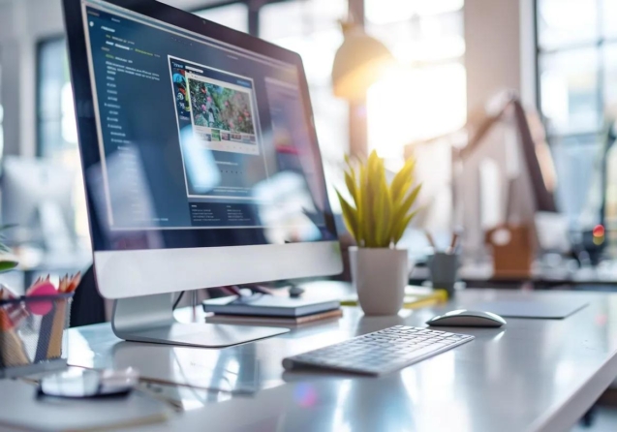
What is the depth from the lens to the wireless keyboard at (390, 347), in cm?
72.5
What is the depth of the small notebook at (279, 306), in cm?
113.5
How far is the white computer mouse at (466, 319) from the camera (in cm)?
98.9
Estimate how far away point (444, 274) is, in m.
1.552
